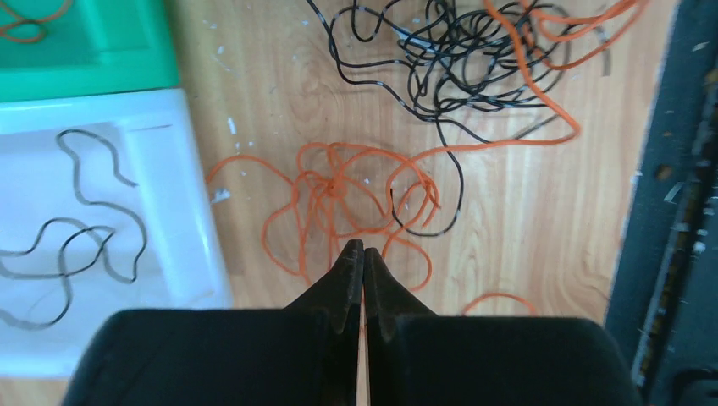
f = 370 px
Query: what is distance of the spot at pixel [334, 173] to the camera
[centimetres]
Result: Roughly 20.1 cm.
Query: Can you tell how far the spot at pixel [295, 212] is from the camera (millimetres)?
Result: 212 mm.
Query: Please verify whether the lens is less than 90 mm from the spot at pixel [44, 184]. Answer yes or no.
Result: No.
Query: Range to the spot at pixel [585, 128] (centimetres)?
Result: 18.0 cm, roughly.
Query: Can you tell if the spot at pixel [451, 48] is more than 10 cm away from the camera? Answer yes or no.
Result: Yes.
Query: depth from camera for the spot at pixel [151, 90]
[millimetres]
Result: Maybe 157 mm.
